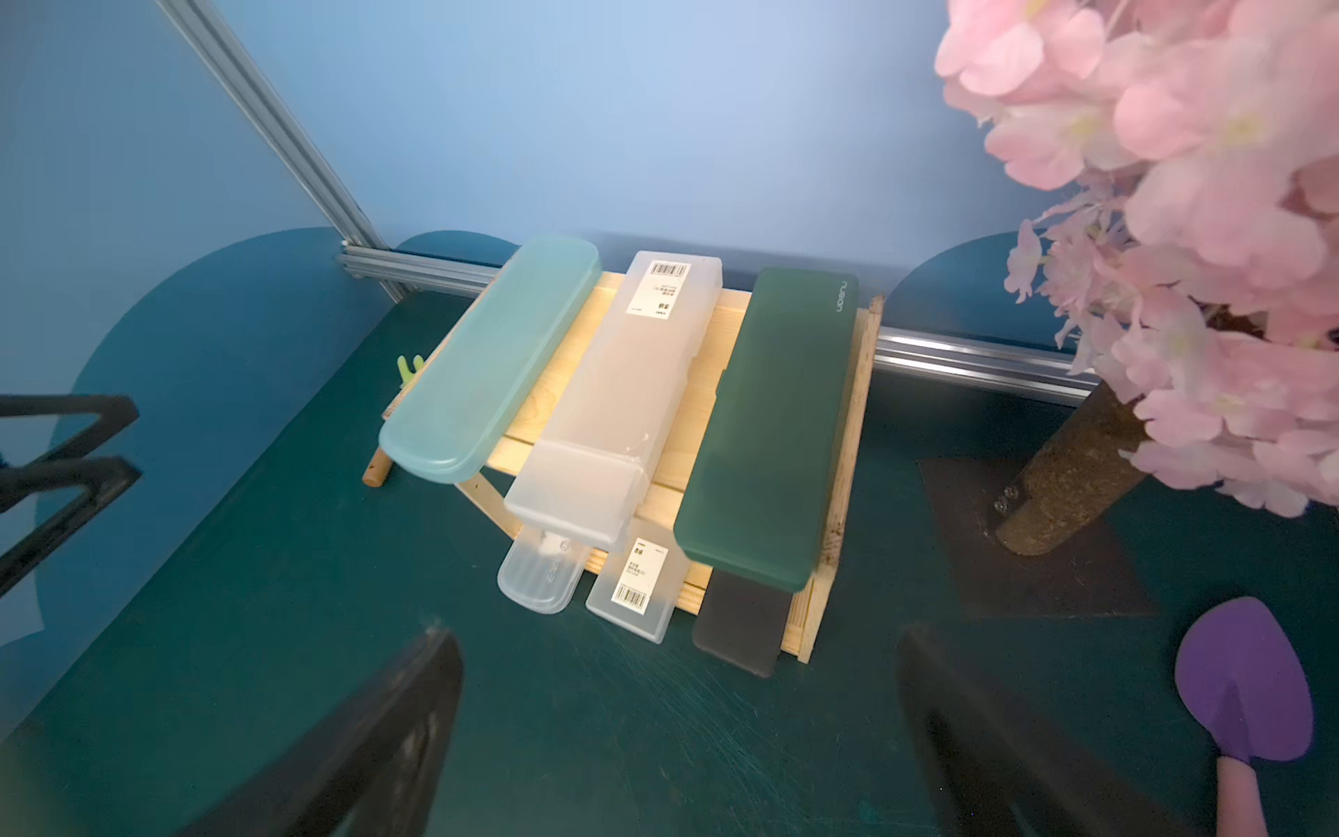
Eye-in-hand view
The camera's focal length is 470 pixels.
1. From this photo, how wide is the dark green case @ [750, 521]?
7.5 centimeters
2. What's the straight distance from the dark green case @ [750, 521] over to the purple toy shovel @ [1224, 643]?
41.4 centimeters
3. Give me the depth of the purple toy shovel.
35.7 centimeters
